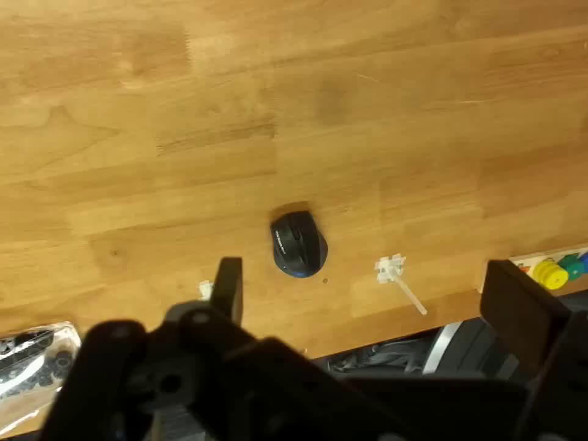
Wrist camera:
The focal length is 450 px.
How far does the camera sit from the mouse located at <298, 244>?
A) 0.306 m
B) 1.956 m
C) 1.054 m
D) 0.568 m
D
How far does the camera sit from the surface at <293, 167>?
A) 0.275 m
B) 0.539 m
B
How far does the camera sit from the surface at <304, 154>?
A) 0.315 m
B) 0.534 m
B
